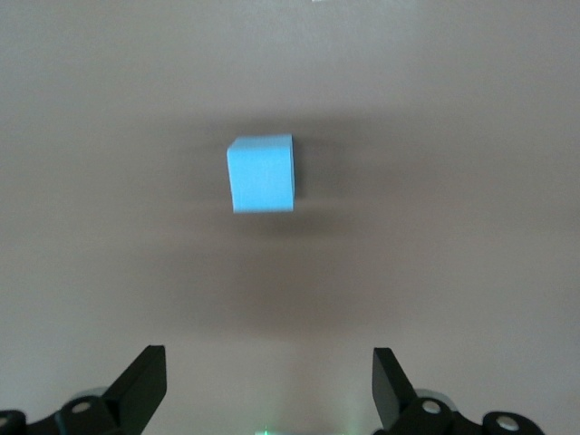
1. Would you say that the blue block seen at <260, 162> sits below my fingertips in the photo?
no
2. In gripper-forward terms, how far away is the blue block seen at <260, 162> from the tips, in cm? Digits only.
17.5
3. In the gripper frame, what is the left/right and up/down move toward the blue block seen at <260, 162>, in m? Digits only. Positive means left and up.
+0.020, +0.102
